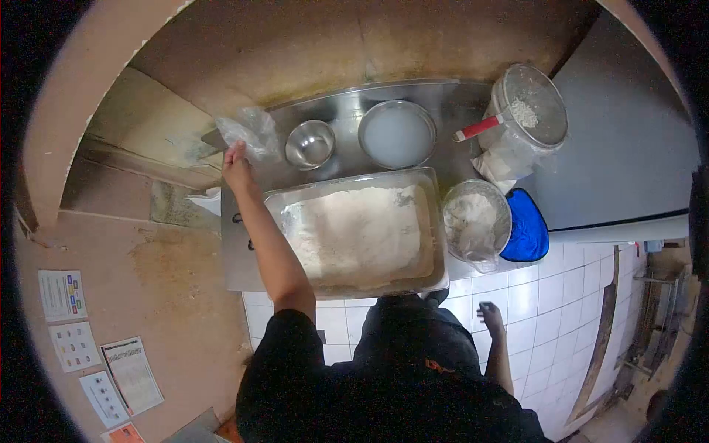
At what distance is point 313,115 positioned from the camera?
0.760 meters

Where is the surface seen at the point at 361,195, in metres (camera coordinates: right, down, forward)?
(-0.001, -0.084, 0.686)

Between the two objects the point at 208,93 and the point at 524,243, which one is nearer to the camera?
the point at 208,93

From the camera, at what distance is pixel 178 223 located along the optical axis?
1041 mm

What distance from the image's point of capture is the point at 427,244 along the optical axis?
2.148 ft

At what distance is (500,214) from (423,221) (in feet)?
0.799

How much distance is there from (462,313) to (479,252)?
112.3cm

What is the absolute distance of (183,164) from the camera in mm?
904

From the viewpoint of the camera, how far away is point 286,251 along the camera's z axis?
0.446m

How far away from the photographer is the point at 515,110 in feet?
1.524

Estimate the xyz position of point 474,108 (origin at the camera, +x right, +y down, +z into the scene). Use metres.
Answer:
(0.437, -0.449, 0.723)

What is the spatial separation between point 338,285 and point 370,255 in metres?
0.143

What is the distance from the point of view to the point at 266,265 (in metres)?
0.424

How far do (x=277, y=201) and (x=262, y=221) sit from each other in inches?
12.77

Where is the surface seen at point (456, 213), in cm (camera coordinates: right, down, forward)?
(28.8, -3.2, 65.4)

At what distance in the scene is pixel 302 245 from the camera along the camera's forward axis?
0.716 metres

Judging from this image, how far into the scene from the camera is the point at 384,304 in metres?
0.667

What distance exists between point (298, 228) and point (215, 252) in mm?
1085

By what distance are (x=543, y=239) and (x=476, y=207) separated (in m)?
0.287
